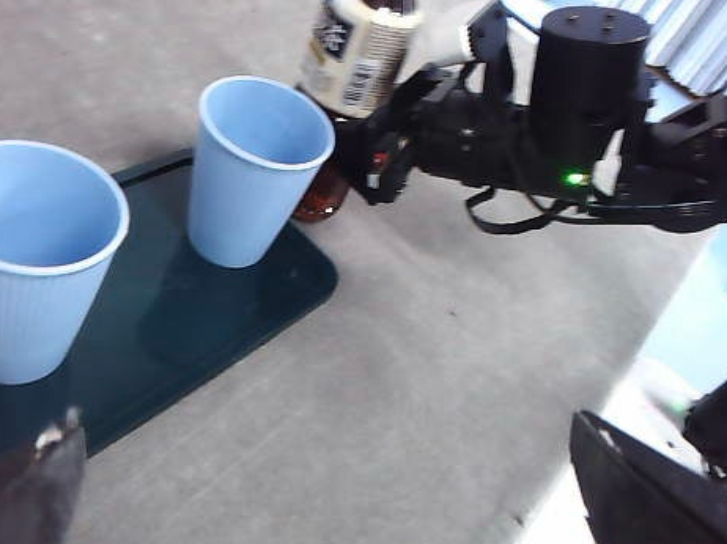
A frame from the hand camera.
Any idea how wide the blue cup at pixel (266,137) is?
7 cm
